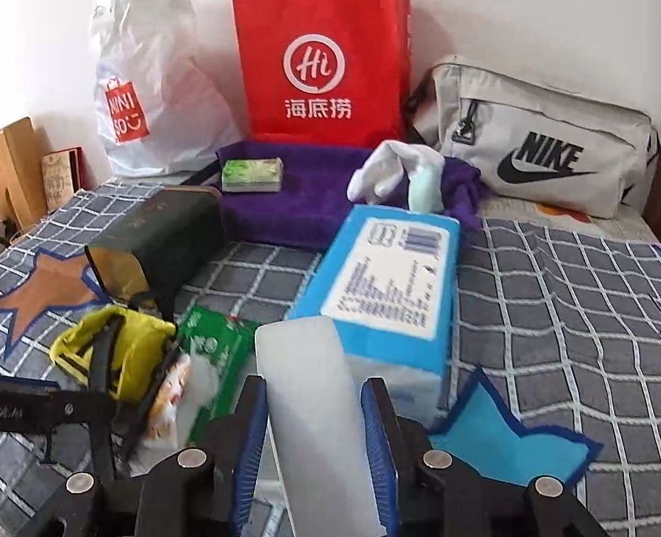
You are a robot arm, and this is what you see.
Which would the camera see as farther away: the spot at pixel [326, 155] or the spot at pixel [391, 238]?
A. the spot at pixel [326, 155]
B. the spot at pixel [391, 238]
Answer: A. the spot at pixel [326, 155]
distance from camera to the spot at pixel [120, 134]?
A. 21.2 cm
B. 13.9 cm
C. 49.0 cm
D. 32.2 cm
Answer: C. 49.0 cm
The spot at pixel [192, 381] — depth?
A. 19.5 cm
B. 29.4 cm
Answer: A. 19.5 cm
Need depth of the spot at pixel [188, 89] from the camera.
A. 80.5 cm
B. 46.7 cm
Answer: B. 46.7 cm
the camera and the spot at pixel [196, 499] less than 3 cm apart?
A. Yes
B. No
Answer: B. No
